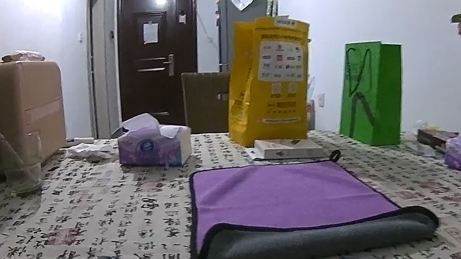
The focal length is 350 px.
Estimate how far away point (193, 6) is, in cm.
458.7
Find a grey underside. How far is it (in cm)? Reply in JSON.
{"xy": [233, 249], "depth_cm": 33.5}
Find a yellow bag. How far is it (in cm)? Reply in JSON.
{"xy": [269, 72], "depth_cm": 75.9}
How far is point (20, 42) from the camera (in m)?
2.524
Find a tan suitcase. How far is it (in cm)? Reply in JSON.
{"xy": [23, 93], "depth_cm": 55.9}
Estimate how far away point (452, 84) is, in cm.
96.5
